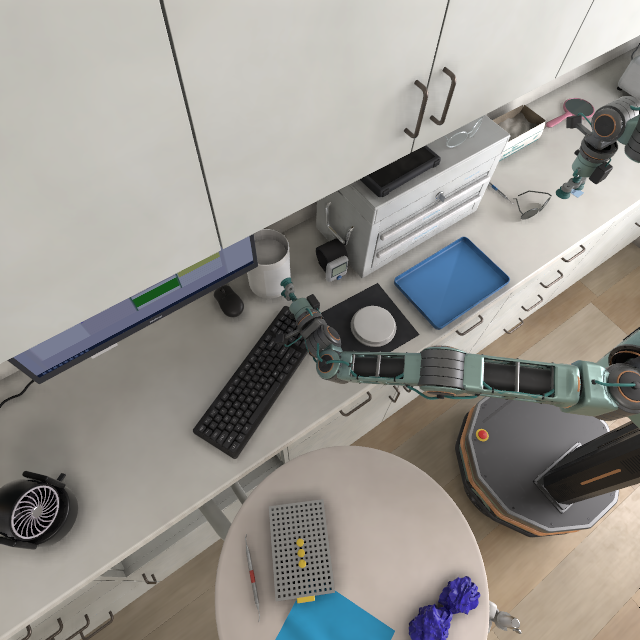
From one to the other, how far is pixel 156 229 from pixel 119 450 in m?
0.674

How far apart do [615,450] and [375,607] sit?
0.794 metres

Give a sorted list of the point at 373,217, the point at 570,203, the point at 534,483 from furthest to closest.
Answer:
the point at 534,483
the point at 570,203
the point at 373,217

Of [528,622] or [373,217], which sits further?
[528,622]

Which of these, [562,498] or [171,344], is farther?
[562,498]

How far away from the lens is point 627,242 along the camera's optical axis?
2388 mm

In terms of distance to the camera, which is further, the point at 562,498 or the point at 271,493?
the point at 562,498

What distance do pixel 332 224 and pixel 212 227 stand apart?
66.1 centimetres

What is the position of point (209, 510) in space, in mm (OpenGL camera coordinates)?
(-300, -517, -1297)

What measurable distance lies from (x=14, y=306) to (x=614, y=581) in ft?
7.018

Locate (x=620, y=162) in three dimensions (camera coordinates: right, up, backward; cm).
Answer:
(105.3, 55.2, -167.2)

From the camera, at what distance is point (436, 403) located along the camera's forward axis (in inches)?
82.75

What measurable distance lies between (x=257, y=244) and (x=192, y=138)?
0.670 metres

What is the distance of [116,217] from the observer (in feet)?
2.090

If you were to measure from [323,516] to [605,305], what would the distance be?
201.2 cm

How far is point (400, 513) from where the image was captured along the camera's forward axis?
3.509 feet

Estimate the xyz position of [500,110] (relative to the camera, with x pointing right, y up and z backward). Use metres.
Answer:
(0.651, 0.756, -1.723)

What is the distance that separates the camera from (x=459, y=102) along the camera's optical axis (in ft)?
3.027

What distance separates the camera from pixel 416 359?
3.290 ft

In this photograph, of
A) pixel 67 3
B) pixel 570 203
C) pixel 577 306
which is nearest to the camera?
pixel 67 3

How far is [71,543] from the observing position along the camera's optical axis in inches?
41.05

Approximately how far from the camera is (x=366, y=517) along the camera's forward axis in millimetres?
1064

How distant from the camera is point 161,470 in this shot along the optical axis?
1.123 metres
